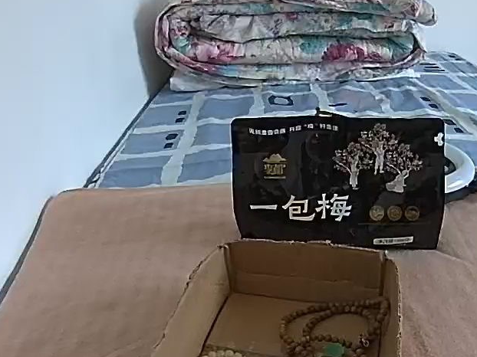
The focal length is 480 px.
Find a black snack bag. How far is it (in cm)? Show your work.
Position in the image: (357, 181)
Edge pixels: (232, 176), (443, 182)
Size in the image = √((443 - 232)² + (182 - 176)²) = 211 px
Actual size ≈ 23.2 cm
Distance = focal length × actual size / size in the image = 480 × 23.2 / 211 = 52.8 cm
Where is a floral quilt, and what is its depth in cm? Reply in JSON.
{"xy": [276, 23], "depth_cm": 113.5}
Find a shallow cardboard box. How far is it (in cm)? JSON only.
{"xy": [238, 296], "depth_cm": 47.4}
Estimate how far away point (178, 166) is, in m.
0.791
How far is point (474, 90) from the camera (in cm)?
115.1
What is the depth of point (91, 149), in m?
0.837
